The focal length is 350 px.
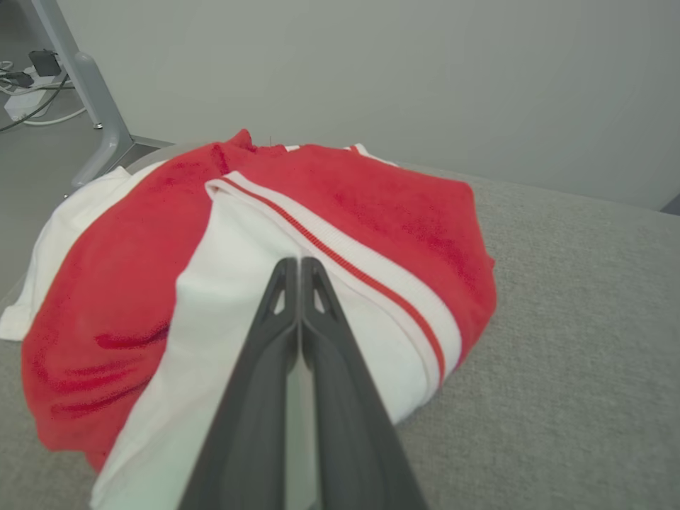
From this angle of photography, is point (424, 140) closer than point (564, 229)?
No

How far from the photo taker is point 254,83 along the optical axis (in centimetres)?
50.8

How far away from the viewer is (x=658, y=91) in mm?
388

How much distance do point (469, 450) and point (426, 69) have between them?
0.429 meters

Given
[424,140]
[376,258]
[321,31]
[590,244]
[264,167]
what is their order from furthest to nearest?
[424,140] > [321,31] > [590,244] > [264,167] > [376,258]

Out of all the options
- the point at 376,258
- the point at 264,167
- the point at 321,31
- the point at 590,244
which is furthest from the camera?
the point at 321,31

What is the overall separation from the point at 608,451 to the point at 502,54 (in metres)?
0.408

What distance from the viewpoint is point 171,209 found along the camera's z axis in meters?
0.146

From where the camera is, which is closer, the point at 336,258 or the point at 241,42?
the point at 336,258

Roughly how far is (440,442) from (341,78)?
45.8 centimetres

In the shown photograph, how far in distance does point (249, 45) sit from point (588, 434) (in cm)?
52.5

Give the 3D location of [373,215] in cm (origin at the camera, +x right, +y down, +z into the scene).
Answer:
(1.3, -1.5, 13.6)

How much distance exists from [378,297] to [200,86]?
0.561m

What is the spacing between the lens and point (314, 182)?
0.149 metres

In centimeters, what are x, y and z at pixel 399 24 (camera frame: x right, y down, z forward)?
(7.0, -26.9, 40.0)

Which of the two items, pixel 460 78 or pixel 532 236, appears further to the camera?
pixel 460 78

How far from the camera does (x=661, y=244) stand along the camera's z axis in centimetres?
21.4

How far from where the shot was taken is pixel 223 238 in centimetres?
13.4

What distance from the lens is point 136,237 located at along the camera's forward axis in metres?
0.138

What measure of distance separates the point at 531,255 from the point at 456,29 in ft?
1.048

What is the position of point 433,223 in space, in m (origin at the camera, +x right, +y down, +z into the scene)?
(0.034, -0.012, 0.133)

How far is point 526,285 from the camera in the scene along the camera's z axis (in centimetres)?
18.6

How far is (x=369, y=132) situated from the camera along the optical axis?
0.527 m
